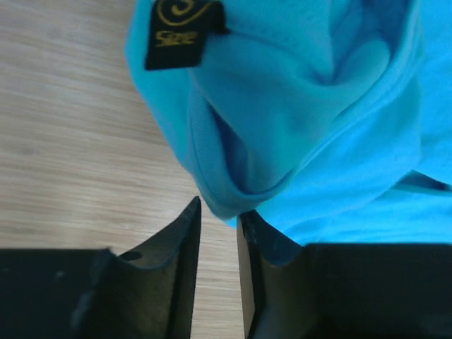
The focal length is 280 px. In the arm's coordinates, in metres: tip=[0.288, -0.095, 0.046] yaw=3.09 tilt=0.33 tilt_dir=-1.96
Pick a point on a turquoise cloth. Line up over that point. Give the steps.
Turquoise cloth: pixel (309, 120)
Going straight down, the gripper lands at: (214, 170)
Gap right in the picture ≈ 0.037 m
Gap up in the picture ≈ 0.051 m
Picture right, in the arm's axes = (cos(yaw), sin(yaw)) = (cos(3.09), sin(3.09)) = (-0.999, 0.052)
Picture up, in the arm's axes = (-sin(yaw), cos(yaw)) = (-0.052, -0.999)
Move = gap right × picture right + gap up × picture up = 0.037 × (-0.999, 0.052) + 0.051 × (-0.052, -0.999) = (-0.040, -0.049) m
Goal = tip + move = (0.288, -0.095) + (-0.040, -0.049) = (0.248, -0.144) m
Distance to move = √((-0.040)² + (-0.049)²) = 0.063 m
Lined up already (within 0.02 m)? 0.063 ≥ 0.02, so no
